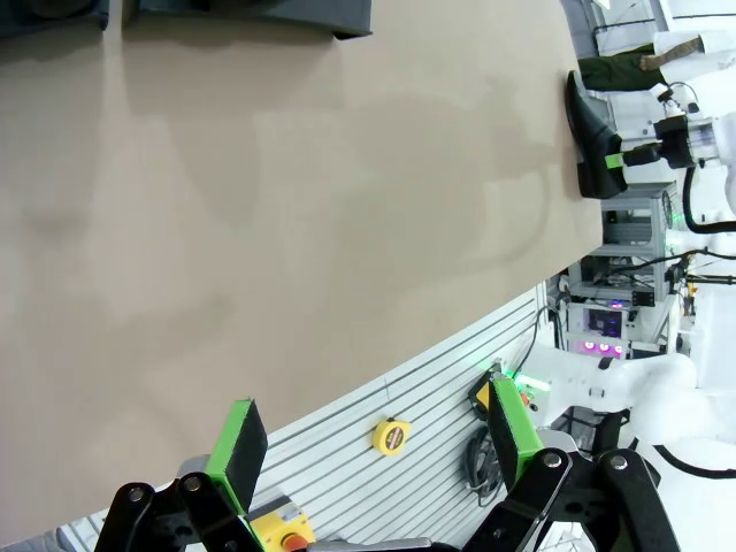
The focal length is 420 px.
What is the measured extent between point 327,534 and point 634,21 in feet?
13.919

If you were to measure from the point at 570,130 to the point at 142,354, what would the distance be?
2.729 ft

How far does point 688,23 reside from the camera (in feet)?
7.624

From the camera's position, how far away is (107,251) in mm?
279

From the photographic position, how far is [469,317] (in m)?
0.564

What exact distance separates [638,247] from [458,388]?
199.6 cm

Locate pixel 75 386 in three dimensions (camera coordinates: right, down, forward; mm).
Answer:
(-234, 82, 265)

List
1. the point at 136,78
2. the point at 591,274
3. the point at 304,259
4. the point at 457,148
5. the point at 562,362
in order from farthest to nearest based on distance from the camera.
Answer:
the point at 591,274, the point at 562,362, the point at 457,148, the point at 304,259, the point at 136,78

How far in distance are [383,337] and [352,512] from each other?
1.223ft

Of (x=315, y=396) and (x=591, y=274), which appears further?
(x=591, y=274)

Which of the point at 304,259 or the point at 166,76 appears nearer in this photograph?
the point at 166,76

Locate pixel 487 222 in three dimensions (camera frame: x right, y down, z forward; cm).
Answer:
(16.3, -8.6, 57.3)

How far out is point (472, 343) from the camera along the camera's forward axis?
31.32 inches

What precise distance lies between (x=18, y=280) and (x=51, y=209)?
0.059 meters

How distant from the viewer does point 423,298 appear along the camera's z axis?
19.77 inches

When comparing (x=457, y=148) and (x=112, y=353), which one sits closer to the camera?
(x=112, y=353)

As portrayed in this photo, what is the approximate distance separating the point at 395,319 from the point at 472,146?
264mm

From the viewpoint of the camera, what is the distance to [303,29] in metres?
0.368

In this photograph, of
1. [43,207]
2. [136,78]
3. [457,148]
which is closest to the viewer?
[43,207]

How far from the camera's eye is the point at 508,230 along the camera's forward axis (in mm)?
613

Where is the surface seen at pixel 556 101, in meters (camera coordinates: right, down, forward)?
(0.359, -0.353, 0.709)

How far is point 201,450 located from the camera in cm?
33.6

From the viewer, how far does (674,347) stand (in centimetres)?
213.8
